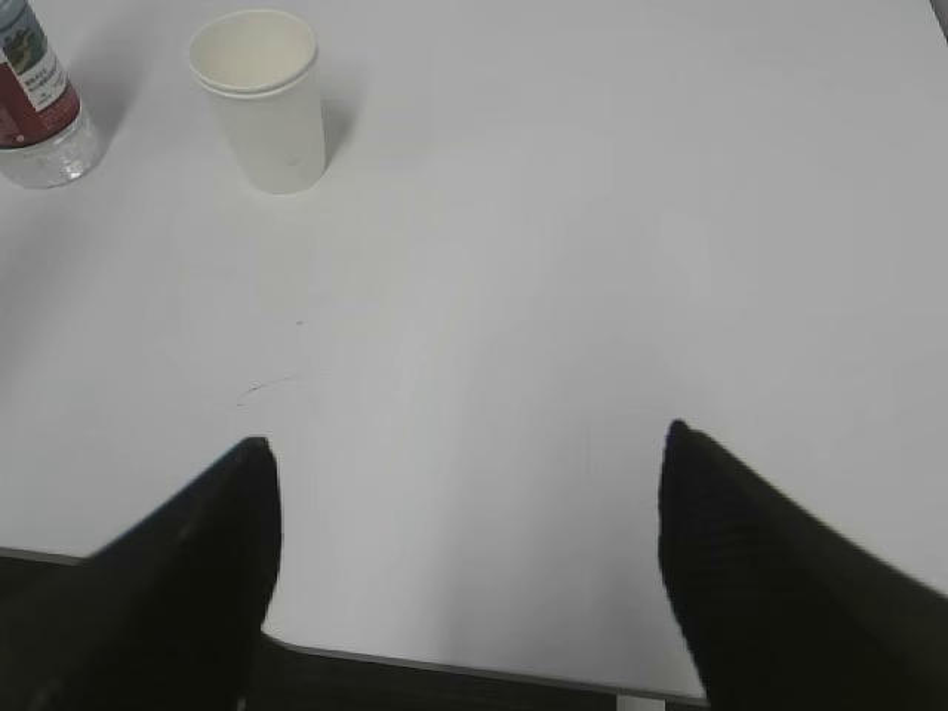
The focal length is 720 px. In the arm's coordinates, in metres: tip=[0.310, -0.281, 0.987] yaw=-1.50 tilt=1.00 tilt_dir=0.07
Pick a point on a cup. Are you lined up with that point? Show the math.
Cup: pixel (262, 99)
Going straight down, the gripper lands at: (460, 673)
Error right in the picture ~ -0.108 m
Error up in the picture ~ 0.280 m
Picture right, in the arm's axes = (cos(yaw), sin(yaw)) = (cos(-1.50), sin(-1.50)) = (0.071, -0.997)
Picture up, in the arm's axes = (-sin(yaw), cos(yaw)) = (0.997, 0.071)
Move = error right * picture right + error up * picture up = -0.108 * (0.071, -0.997) + 0.280 * (0.997, 0.071) = (0.271, 0.128) m
New position = tip + move = (0.310, -0.281) + (0.271, 0.128) = (0.581, -0.153) m
Distance to move = sqrt(0.271**2 + 0.128**2) = 0.300 m
Lined up (within 0.02 m)? 0.300 >= 0.02, so no
